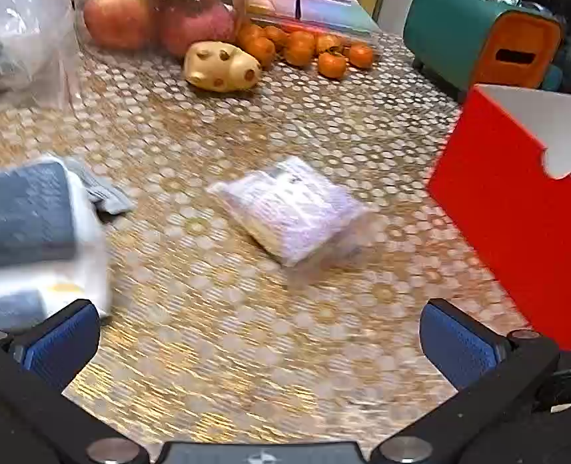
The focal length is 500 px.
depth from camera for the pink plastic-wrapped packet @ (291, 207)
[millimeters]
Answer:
~307 millimeters.
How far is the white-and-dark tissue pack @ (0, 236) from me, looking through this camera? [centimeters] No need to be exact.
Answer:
~21 centimeters.
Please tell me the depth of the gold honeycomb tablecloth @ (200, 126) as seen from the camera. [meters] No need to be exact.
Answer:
~0.42 meters.
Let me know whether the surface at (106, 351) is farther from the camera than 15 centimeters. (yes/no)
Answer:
Yes.
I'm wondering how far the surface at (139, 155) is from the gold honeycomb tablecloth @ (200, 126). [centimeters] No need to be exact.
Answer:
~7 centimeters.
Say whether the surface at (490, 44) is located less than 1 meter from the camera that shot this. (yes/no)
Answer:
Yes.
